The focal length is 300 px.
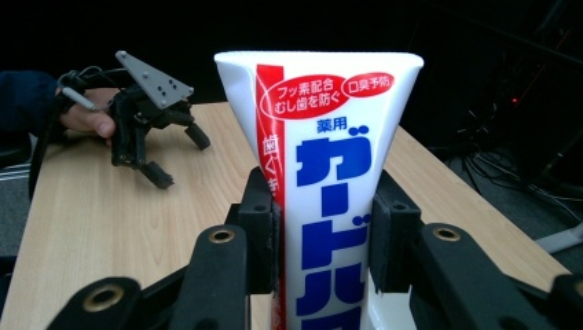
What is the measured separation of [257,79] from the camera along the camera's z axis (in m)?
0.073

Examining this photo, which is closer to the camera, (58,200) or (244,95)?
(244,95)

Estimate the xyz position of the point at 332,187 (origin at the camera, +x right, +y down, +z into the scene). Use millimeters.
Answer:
(11, 6, 80)

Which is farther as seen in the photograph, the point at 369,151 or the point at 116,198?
the point at 116,198

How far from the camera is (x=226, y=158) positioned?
0.457 meters

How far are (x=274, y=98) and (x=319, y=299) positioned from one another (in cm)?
5.8

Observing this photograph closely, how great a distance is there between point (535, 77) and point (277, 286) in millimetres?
2190

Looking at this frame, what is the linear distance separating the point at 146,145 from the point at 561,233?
5.939ft

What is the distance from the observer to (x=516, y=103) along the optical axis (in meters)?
1.807

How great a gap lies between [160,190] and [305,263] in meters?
0.353

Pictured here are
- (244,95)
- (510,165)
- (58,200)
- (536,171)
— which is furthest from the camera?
(510,165)

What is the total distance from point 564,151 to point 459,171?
1.721 ft

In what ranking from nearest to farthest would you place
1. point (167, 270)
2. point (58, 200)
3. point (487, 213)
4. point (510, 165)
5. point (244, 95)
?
point (244, 95) → point (167, 270) → point (58, 200) → point (487, 213) → point (510, 165)

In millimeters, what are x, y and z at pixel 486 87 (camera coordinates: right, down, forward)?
(1079, -433, 1633)

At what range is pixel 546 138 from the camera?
1640 millimetres

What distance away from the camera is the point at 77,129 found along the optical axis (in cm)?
38.9

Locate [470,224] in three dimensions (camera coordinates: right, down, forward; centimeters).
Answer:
(26.1, 8.5, 42.9)

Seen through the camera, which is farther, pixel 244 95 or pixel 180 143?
pixel 180 143

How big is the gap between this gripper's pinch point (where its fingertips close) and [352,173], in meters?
0.034

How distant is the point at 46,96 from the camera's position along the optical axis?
0.363 meters

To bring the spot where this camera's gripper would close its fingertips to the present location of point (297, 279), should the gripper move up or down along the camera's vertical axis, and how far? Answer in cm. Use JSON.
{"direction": "down", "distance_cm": 2.4}

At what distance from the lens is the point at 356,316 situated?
90 millimetres

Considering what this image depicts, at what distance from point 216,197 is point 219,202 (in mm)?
11

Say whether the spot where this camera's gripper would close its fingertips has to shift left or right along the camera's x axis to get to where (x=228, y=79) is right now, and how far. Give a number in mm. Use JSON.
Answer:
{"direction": "left", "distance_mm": 25}

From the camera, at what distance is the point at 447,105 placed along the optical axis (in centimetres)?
161.5

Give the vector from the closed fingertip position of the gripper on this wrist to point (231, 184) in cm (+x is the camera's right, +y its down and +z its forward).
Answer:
(-9.1, 1.8, 30.4)

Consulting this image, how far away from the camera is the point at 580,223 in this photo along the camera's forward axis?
1395mm
